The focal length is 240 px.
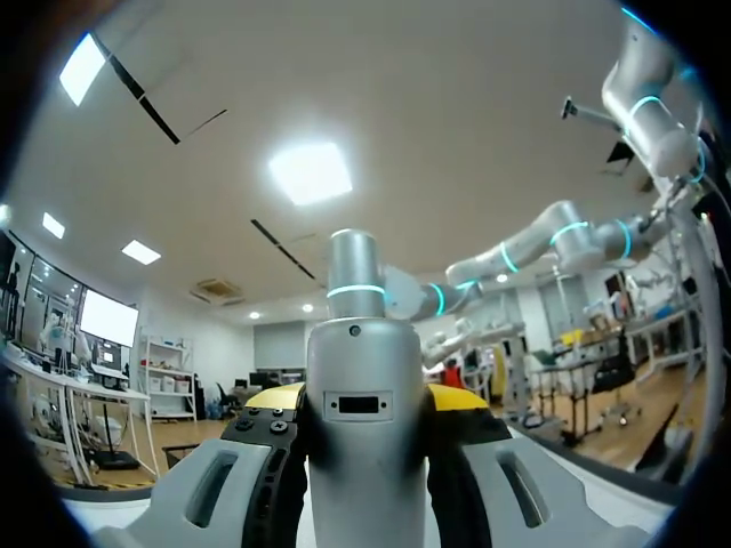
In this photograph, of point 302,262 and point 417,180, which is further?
point 302,262

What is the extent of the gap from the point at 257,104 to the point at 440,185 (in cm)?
184.6

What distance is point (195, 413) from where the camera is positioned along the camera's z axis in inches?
127.92

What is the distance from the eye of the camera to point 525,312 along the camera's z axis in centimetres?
440.9

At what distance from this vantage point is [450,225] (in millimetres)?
2913

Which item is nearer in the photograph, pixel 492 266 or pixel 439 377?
pixel 492 266

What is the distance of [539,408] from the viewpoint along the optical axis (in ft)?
6.265

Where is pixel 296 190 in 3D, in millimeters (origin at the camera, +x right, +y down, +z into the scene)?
(-677, -838, 2010)

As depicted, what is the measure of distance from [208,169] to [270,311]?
3.766 metres

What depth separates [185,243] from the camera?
97.39 inches

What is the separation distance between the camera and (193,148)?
1.366 meters

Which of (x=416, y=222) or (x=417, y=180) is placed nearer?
(x=417, y=180)

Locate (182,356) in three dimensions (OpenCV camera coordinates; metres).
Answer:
(-3.851, 1.515, 3.655)

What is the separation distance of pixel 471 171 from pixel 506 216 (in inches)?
41.64

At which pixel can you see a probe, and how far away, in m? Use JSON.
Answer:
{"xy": [366, 388], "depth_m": 0.078}

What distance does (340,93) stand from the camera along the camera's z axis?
128.0 centimetres

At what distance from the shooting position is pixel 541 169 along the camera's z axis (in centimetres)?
193.7

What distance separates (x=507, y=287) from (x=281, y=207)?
4.625 metres
